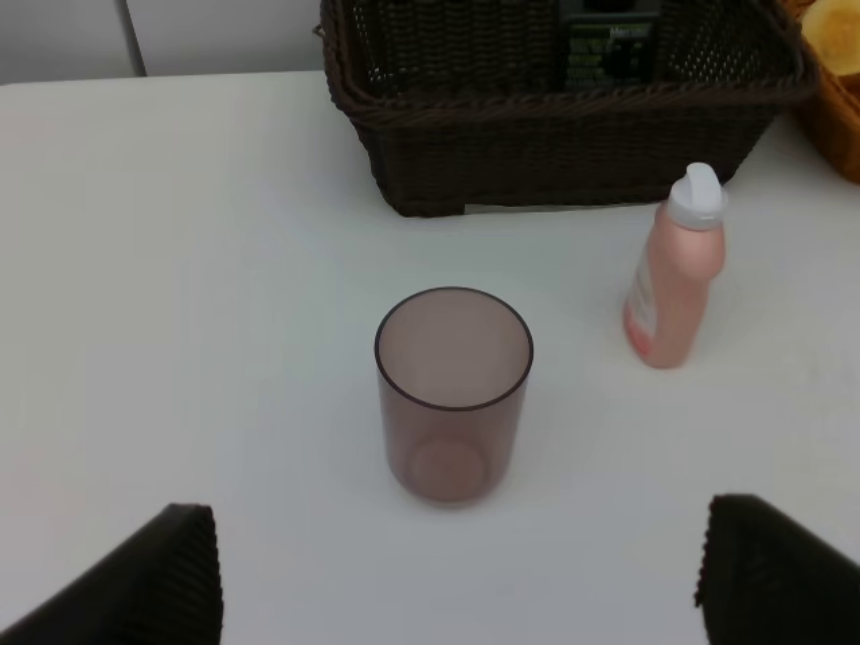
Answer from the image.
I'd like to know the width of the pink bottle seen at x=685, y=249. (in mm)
41 millimetres
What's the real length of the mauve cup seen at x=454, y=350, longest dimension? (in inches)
4.2 inches
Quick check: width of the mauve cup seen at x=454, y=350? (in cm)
6.1 centimetres
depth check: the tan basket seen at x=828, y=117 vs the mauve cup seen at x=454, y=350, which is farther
the tan basket
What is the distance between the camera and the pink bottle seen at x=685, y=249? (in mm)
413 millimetres
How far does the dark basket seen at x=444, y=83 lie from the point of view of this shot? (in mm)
643 millimetres
